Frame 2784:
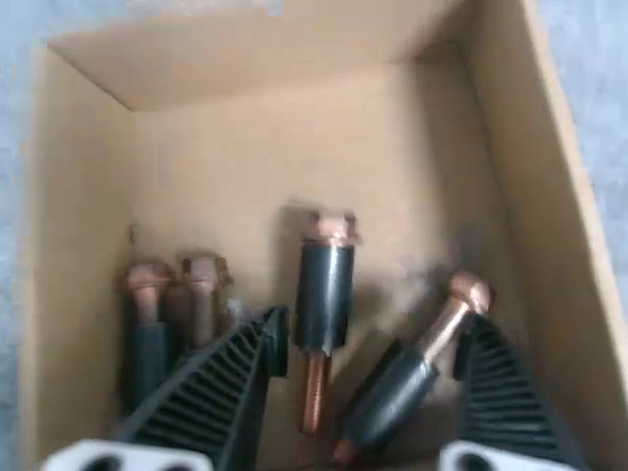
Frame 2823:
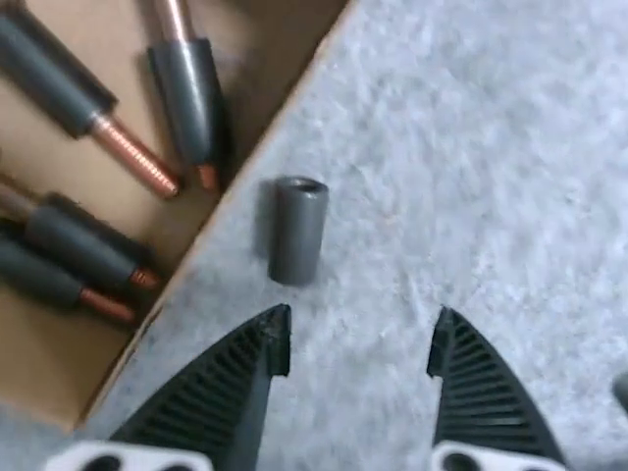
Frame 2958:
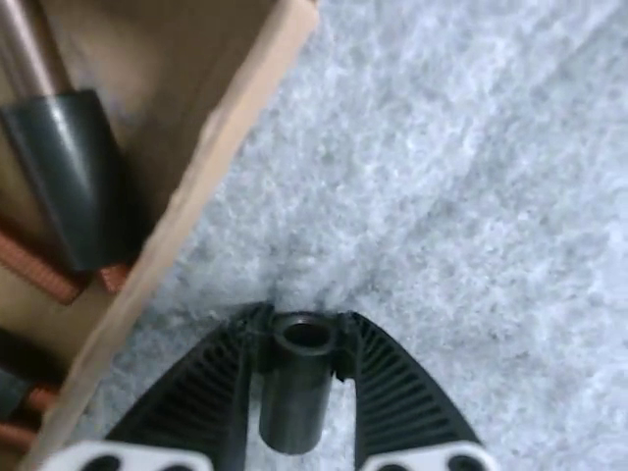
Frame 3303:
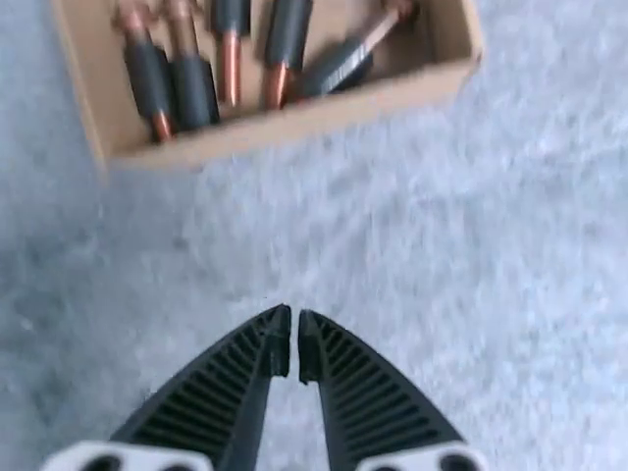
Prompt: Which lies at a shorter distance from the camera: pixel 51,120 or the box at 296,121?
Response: the box at 296,121

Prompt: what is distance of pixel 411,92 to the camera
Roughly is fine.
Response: 19 centimeters

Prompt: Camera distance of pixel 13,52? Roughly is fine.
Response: 23 centimeters

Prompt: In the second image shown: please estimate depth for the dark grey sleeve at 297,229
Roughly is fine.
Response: 15 centimeters

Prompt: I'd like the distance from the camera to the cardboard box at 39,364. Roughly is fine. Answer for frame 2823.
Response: 14 centimeters

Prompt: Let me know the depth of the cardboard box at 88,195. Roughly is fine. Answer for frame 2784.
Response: 16 centimeters

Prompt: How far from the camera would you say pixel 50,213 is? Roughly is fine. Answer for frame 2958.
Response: 10 centimeters

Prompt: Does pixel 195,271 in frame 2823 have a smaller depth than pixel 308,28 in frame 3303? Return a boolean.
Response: true

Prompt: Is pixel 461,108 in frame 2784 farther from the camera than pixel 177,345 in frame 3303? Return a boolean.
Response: false

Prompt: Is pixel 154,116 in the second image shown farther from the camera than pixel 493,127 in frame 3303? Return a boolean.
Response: false

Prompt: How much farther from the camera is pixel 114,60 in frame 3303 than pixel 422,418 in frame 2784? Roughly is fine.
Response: 6 centimeters

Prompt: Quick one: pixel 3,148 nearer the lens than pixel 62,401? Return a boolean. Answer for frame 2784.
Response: false

